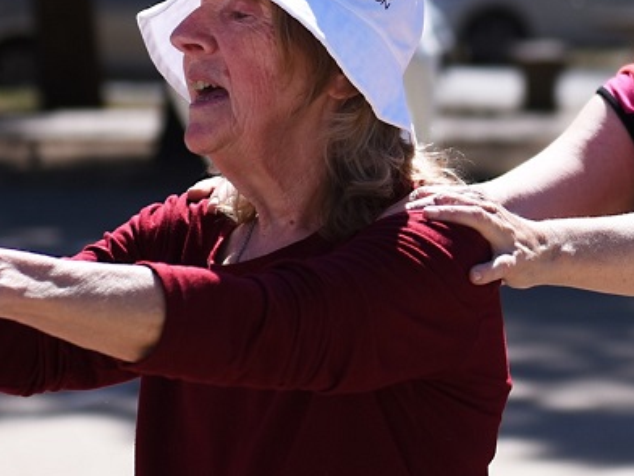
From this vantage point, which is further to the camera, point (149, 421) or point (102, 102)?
point (102, 102)

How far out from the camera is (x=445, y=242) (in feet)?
8.17

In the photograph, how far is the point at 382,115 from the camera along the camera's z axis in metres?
2.61

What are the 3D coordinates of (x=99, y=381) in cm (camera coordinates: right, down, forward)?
(-28, 18, 283)

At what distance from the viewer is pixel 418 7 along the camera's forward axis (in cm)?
272

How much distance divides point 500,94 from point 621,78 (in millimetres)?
21981

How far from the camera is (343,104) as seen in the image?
8.87ft

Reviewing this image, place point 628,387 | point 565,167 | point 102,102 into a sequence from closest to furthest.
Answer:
1. point 565,167
2. point 628,387
3. point 102,102

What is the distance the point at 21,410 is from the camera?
8.36 m

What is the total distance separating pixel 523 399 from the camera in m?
8.75

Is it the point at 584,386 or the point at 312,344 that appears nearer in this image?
the point at 312,344

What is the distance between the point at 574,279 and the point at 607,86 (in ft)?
2.00

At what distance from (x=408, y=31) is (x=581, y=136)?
479 millimetres

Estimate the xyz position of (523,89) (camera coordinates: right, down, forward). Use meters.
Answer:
(2.17, -1.56, 22.91)

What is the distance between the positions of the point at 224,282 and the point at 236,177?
1.52 feet

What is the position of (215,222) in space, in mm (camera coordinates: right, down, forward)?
(-133, -20, 2891)

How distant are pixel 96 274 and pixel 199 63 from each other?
52 centimetres

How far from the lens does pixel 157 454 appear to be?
2725mm

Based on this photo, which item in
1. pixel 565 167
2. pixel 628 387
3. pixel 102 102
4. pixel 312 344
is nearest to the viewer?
pixel 312 344

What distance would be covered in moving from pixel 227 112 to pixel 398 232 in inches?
12.9

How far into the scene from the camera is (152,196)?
15.0 m

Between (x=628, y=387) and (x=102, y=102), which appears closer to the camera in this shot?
(x=628, y=387)

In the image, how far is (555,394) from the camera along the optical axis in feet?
29.1
